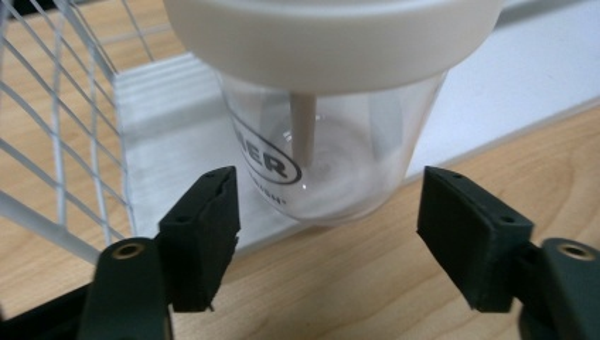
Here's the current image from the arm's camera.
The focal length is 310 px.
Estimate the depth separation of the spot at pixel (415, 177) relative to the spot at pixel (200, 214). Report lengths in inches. The gap is 3.4 inches.
